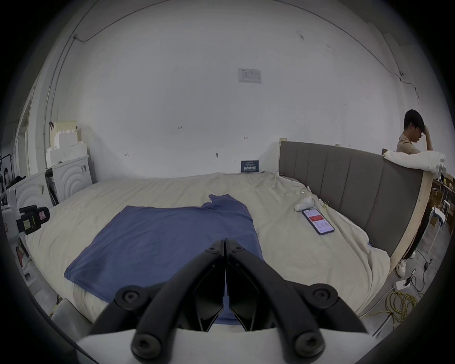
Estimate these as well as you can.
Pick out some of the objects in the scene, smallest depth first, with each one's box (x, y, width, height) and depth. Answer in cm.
blue cloth: [64, 195, 199, 107], 36.5 cm
smartphone: [302, 209, 32, 26], 42.5 cm
white plastic object: [295, 196, 20, 16], 55.3 cm

